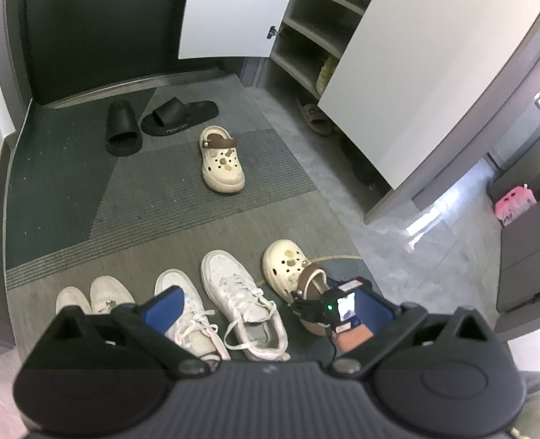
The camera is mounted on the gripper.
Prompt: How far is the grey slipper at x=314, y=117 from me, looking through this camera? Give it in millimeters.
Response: 1013

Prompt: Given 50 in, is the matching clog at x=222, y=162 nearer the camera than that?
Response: yes

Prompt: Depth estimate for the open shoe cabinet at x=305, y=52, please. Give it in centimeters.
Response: 99.8

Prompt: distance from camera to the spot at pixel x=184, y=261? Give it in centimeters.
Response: 61.3

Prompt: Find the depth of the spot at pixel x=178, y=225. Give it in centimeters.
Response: 65.5

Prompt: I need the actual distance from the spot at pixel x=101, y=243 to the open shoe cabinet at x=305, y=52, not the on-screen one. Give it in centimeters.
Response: 108.2

